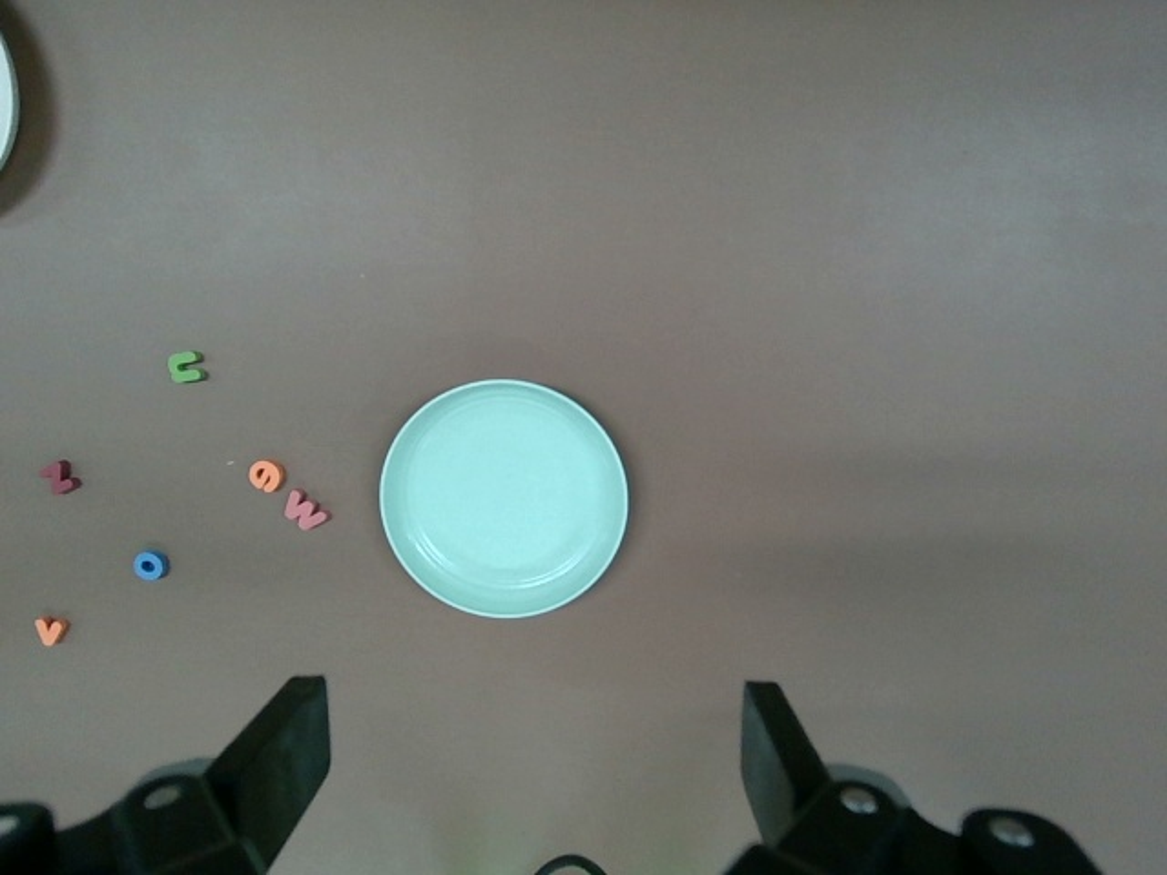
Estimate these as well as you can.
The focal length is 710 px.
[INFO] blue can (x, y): Blue can not visible.
[INFO] depth reading for the empty green plate: 0.584 m.
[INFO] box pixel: Not found.
